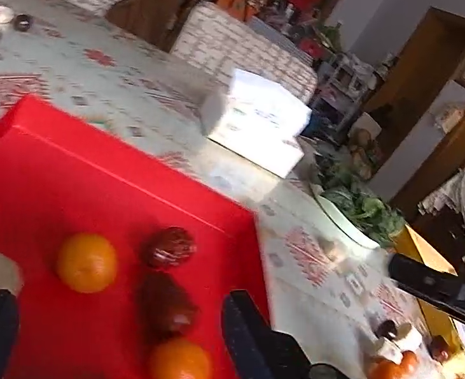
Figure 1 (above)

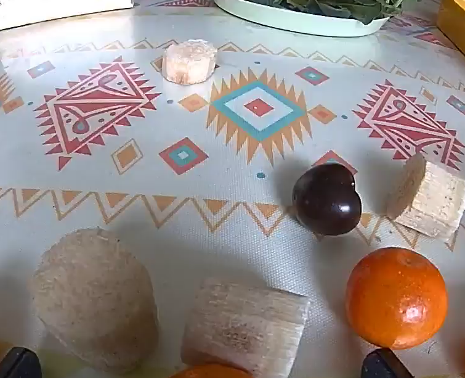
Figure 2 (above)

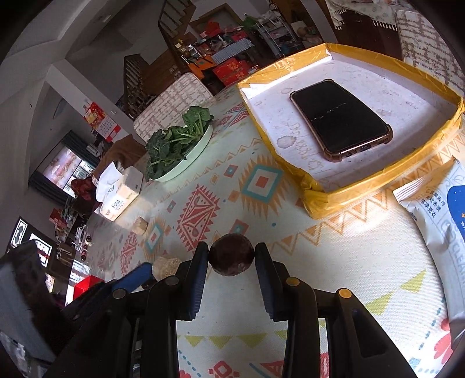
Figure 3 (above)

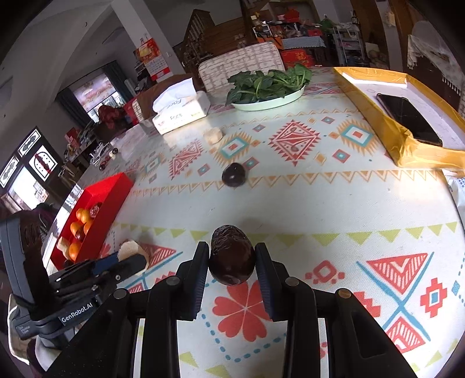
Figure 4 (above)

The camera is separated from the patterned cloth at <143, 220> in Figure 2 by 14.7 cm.
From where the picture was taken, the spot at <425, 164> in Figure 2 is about 13.3 cm away.
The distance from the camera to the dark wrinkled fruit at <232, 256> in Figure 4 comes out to 11.1 cm.
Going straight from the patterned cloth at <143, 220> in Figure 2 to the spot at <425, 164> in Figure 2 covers 11.3 cm.
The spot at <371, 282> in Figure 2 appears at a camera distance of 10.8 cm.
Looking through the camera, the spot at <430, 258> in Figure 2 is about 14.3 cm away.
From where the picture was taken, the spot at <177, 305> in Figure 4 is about 7.0 cm away.
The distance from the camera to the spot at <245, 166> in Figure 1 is 53.9 cm.
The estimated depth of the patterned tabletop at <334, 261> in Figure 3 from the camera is 10.5 cm.
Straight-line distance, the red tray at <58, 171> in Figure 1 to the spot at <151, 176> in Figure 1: 8.1 cm.
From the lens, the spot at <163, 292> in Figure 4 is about 7.1 cm away.
